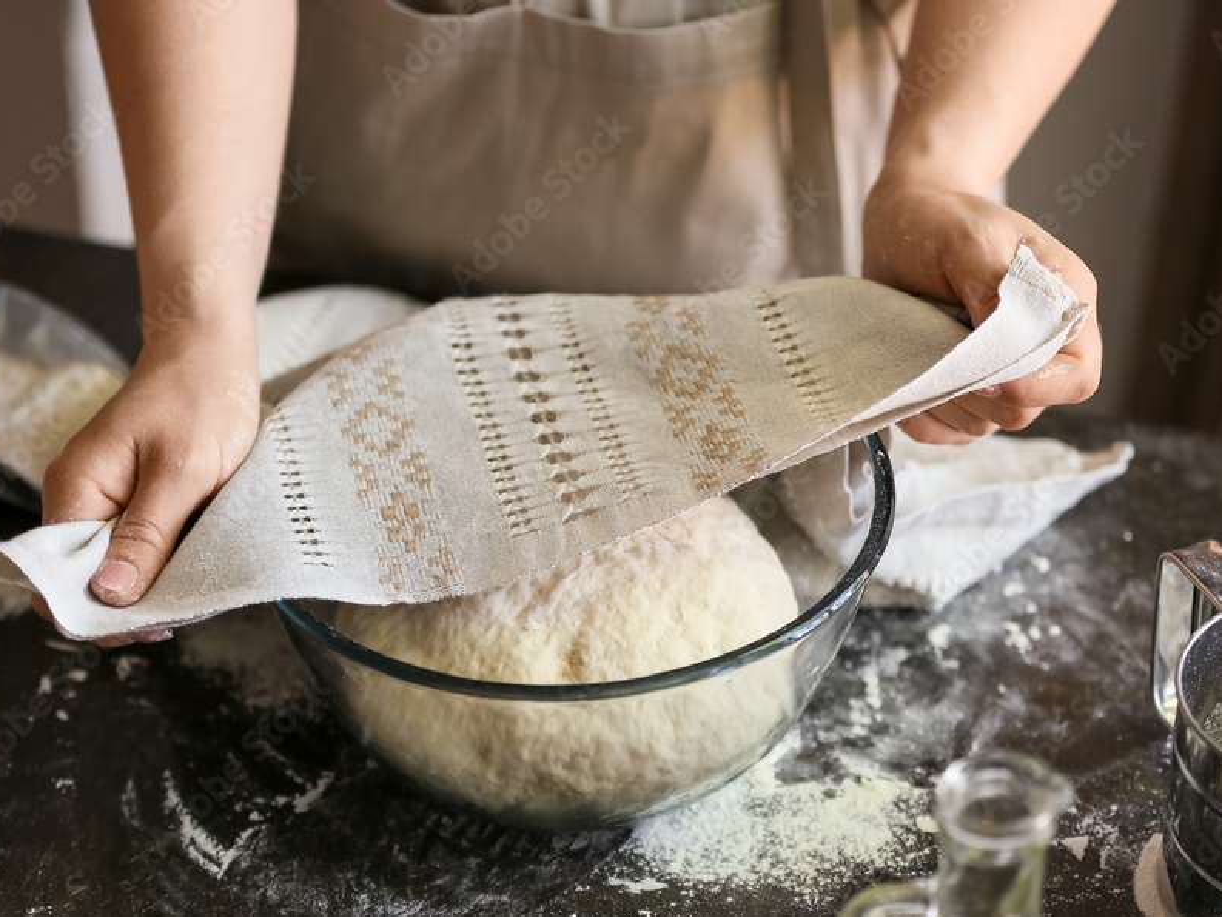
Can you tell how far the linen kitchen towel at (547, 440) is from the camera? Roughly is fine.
71 cm

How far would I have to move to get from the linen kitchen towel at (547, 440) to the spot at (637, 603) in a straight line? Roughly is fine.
8 cm

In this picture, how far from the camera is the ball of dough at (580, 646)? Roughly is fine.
69 cm

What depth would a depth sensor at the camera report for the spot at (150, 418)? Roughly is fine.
71 cm

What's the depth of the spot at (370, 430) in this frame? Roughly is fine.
71 cm

